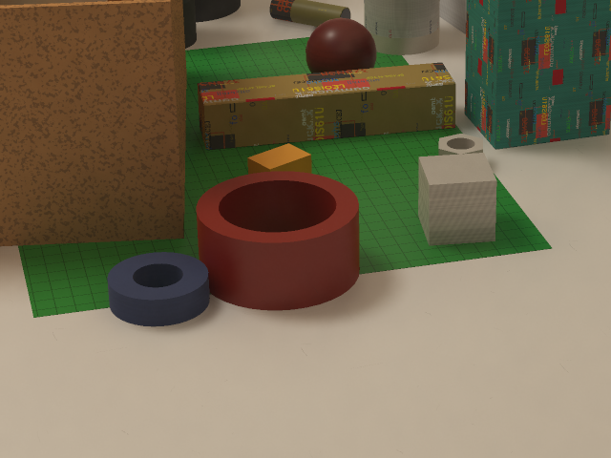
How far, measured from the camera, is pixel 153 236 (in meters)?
1.266

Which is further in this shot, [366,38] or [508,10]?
[366,38]

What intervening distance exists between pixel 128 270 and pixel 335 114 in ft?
0.904

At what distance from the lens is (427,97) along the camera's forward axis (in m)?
1.407

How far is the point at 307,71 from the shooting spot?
1.533 metres

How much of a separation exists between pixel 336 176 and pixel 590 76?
20.4 cm

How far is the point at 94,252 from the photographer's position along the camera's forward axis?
4.110 ft

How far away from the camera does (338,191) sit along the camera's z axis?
121.8 cm

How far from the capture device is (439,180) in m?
1.235

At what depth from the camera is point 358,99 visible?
4.586 ft

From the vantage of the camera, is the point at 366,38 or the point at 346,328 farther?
the point at 366,38

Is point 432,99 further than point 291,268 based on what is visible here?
Yes

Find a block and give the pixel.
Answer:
(456, 198)

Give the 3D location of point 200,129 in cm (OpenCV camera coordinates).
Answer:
(-8.0, -7.6, 142.4)

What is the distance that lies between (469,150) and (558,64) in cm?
9.5

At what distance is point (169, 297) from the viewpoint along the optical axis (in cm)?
115.5

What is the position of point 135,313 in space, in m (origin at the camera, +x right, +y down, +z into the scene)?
(-0.106, 0.052, 1.160)

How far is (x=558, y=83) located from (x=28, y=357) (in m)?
0.467
